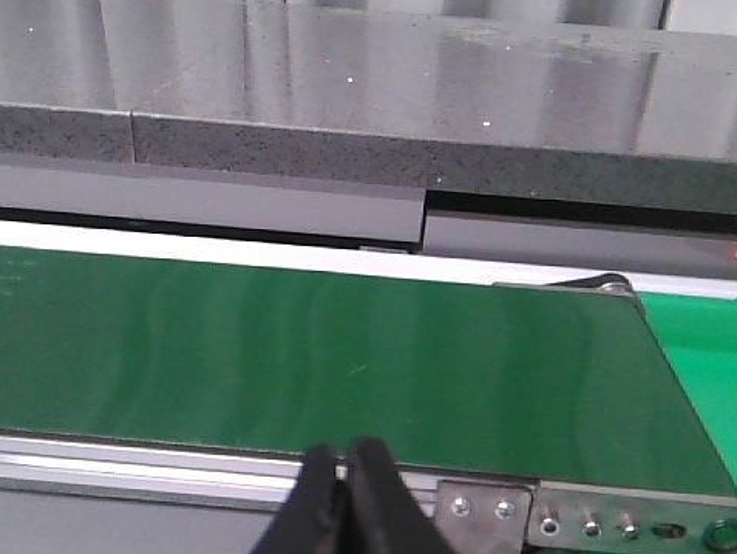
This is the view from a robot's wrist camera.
**Question:** distance camera the spot at (x=136, y=234)
Answer in a sentence.
**Answer:** In camera coordinates, the spot at (x=136, y=234) has a depth of 23.5 inches.

**Question:** From this vantage point, how far off is the spot at (x=515, y=454)? Answer in a sentence.
**Answer:** In this image, the depth of the spot at (x=515, y=454) is roughly 11.3 inches.

**Question:** What's the depth to the spot at (x=436, y=398)? Answer in a sentence.
**Answer:** The distance between the lens and the spot at (x=436, y=398) is 12.4 inches.

**Question:** Tell me the distance from the camera to the spot at (x=512, y=327). Answer in a sentence.
**Answer:** The spot at (x=512, y=327) lies at roughly 14.6 inches from the camera.

**Question:** What's the camera depth reading for the spot at (x=246, y=229)? Answer in a sentence.
**Answer:** From where the picture was taken, the spot at (x=246, y=229) is about 23.9 inches away.

**Question:** What's the range from the camera to the spot at (x=95, y=494)? Answer in a sentence.
**Answer:** The distance between the lens and the spot at (x=95, y=494) is 11.9 inches.

**Question:** i need the depth for the spot at (x=127, y=375)
Answer in a sentence.
**Answer:** Measured from the camera, the spot at (x=127, y=375) is 12.3 inches away.

